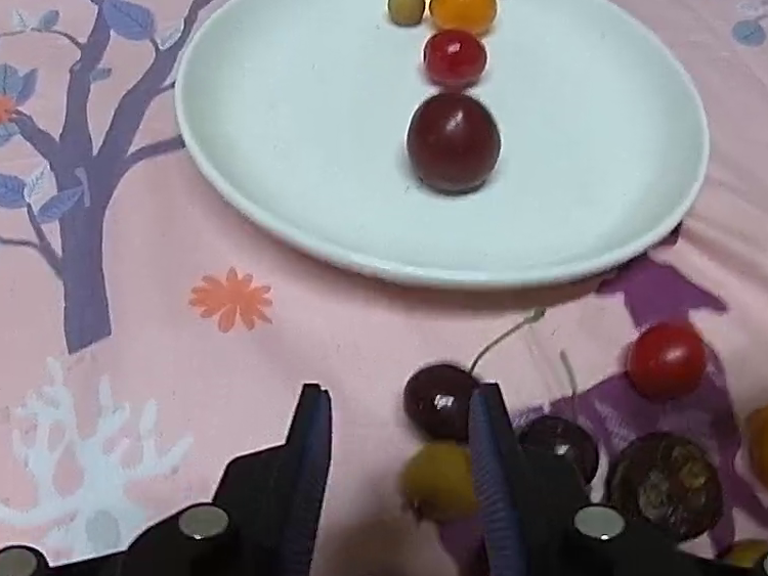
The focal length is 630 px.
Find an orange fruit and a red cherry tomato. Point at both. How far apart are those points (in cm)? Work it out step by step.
Orange fruit: at (464, 5), depth ~ 33.6 cm
Red cherry tomato: at (456, 58), depth ~ 30.7 cm
Gap across the image ~ 4.2 cm
Depth gap = 33.6 - 30.7 = 2.9 cm
Straight-line distance = sqrt(gap across the image**2 + depth gap**2) = sqrt(4.2**2 + 2.9**2) = 5.1 cm
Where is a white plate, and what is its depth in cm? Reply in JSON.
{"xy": [305, 150], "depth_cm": 28.9}
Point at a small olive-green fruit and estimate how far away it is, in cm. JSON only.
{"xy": [404, 5], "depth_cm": 34.7}
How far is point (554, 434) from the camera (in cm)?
19.2
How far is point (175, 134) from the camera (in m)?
0.29
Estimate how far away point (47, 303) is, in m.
0.23
